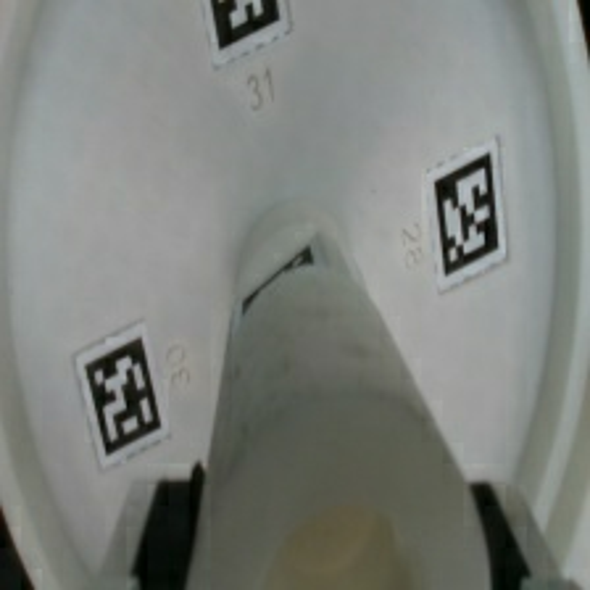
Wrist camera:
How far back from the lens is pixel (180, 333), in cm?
14.2
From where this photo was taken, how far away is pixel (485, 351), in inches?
6.1
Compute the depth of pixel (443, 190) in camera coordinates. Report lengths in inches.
5.6
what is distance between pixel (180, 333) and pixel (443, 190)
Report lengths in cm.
9.4
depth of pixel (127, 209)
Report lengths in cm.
13.4
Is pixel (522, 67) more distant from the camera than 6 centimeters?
Yes
